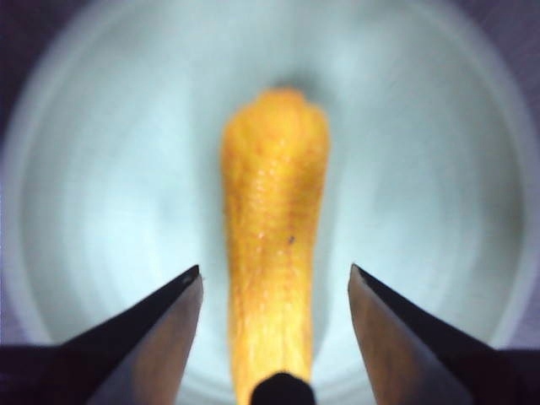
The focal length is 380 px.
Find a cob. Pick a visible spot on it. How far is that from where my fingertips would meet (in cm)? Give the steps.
Where the fingertips would meet: at (276, 274), depth ≈ 13.4 cm
Cob: at (274, 253), depth ≈ 13.8 cm
Forward = object depth - fingertip depth = 13.8 - 13.4 = 0.4 cm
Right of the fingertips ≈ -0.1 cm
Down from the fingertips ≈ -0.7 cm
Total distance = √(forward² + right² + down²) = √(0.4² + (-0.1)² + (-0.7)²) = 0.8 cm
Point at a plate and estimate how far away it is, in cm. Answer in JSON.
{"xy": [100, 186], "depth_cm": 16.1}
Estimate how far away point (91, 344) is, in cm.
7.9
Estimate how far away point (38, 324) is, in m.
0.154
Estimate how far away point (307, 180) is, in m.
0.136
